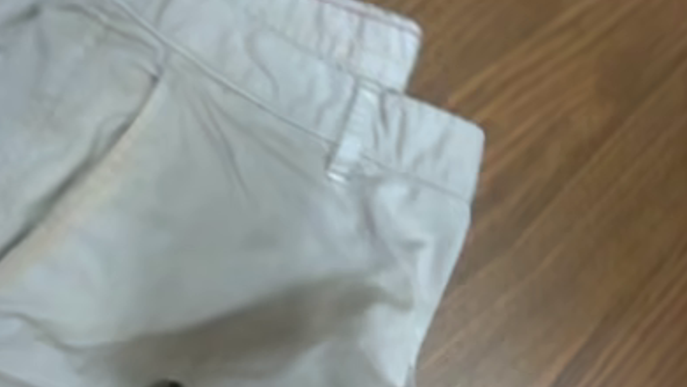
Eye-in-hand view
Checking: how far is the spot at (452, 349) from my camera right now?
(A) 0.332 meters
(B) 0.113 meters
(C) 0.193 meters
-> A
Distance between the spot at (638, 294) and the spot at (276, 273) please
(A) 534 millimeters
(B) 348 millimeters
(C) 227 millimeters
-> C
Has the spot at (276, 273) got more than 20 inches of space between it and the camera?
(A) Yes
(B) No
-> B
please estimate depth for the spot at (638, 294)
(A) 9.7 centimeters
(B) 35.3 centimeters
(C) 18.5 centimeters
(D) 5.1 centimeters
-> B
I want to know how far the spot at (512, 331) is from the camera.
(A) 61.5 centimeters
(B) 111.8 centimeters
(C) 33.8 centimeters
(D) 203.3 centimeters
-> C
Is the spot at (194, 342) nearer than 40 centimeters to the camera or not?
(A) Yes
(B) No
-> A
